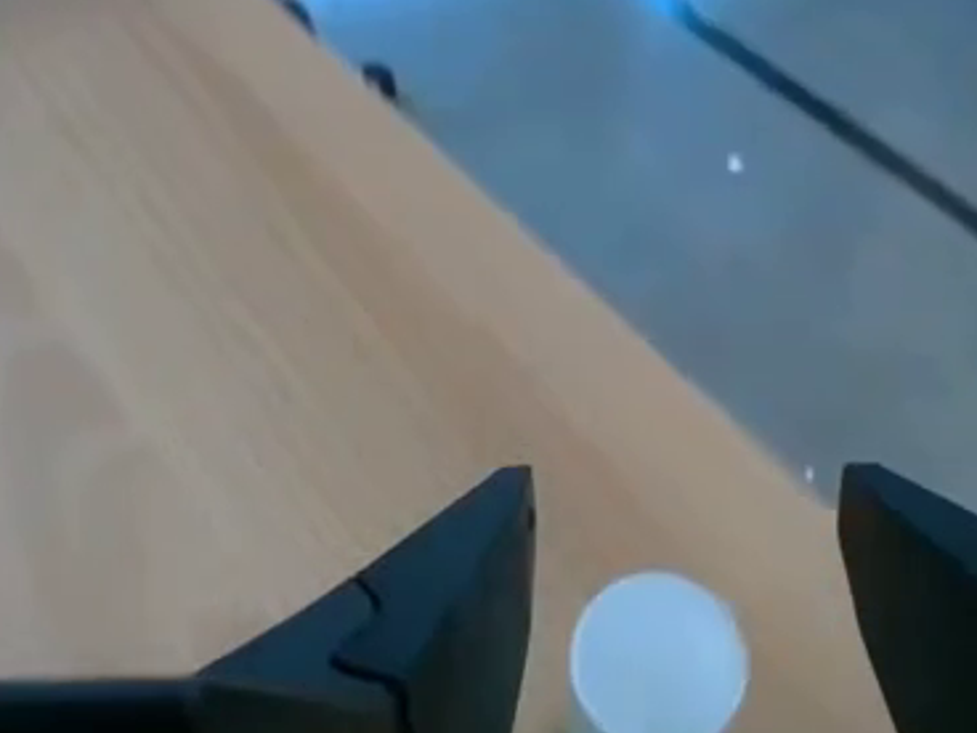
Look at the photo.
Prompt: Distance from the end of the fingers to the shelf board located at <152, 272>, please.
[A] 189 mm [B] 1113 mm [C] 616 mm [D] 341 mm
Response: A

